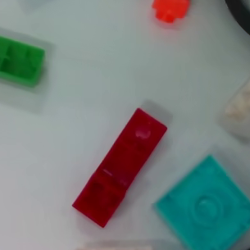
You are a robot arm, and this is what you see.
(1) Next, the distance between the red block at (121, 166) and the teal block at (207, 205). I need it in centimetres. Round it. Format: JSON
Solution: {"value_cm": 4}
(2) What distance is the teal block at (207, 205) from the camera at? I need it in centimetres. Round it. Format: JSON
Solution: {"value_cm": 20}
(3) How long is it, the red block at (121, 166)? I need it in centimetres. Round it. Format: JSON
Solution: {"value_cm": 5}
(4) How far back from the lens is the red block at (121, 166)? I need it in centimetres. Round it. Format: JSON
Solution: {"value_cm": 20}
